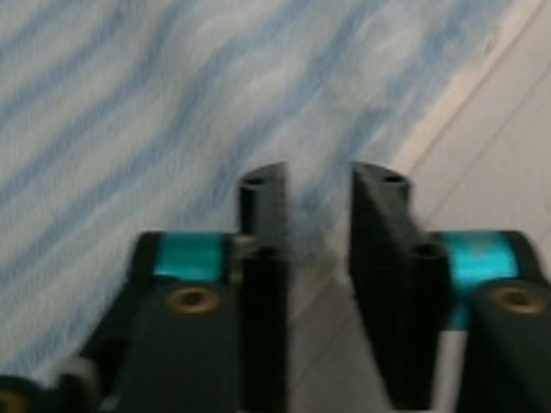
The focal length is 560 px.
nearest to cam (the spot at pixel (257, 114)|the spot at pixel (80, 327)) - the spot at pixel (80, 327)
camera depth of the spot at pixel (290, 67) - 5 inches
front-most of the spot at pixel (357, 214), the spot at pixel (477, 121) - the spot at pixel (357, 214)
estimated depth of the spot at pixel (111, 362) - 3 inches
range to the spot at pixel (426, 409) - 3 inches
the spot at pixel (426, 409) distance from the spot at pixel (257, 114) - 3 inches
